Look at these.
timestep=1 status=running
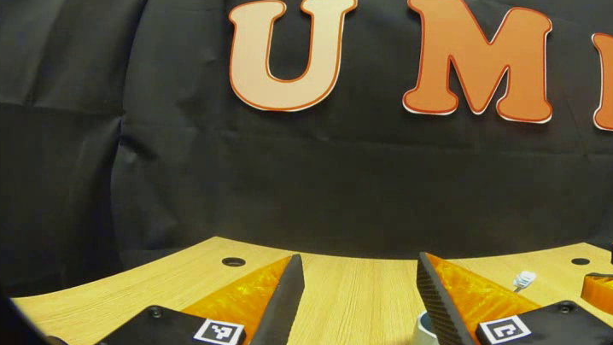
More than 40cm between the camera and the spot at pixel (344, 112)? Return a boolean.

True

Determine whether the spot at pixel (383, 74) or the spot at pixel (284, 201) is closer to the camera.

The spot at pixel (383, 74)

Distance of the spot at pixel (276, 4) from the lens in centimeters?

52.8cm

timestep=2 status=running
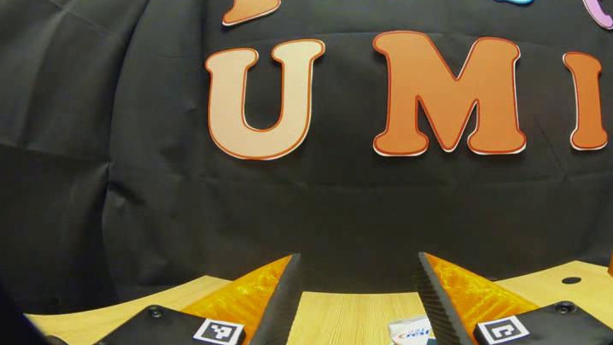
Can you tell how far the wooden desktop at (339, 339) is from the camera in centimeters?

43.4cm

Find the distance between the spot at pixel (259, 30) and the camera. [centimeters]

60.2cm

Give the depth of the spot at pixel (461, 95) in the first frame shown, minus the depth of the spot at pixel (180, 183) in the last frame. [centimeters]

-18.1cm

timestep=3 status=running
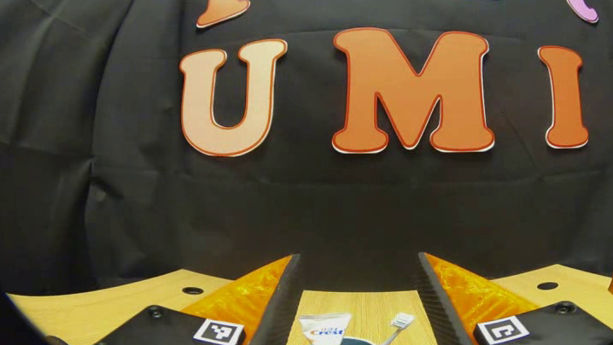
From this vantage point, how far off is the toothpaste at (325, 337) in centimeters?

21.2cm

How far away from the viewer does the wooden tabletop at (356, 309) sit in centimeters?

56.3cm

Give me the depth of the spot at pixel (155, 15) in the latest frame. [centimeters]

63.7cm

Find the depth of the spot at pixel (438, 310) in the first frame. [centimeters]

9.2cm

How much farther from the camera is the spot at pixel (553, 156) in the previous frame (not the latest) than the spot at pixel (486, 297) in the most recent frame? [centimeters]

39.4cm

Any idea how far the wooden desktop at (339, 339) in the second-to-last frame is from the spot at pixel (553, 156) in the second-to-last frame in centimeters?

69.2cm

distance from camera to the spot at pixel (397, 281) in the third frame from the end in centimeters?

54.5cm

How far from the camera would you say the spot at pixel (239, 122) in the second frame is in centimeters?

62.3cm

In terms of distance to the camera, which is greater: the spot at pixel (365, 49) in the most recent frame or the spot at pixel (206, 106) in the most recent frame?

The spot at pixel (206, 106) in the most recent frame

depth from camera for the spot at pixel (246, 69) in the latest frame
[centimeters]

61.4cm

